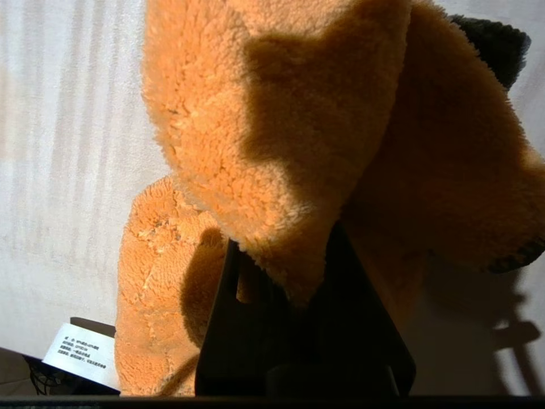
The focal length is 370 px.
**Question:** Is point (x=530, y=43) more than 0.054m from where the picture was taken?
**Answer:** yep

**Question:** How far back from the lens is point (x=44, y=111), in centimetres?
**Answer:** 16cm

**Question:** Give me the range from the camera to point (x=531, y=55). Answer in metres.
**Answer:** 0.12m

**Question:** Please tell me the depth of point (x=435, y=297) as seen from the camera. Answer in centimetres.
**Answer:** 16cm

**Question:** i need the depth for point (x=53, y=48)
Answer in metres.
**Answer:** 0.15m

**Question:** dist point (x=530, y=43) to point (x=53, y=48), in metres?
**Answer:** 0.18m

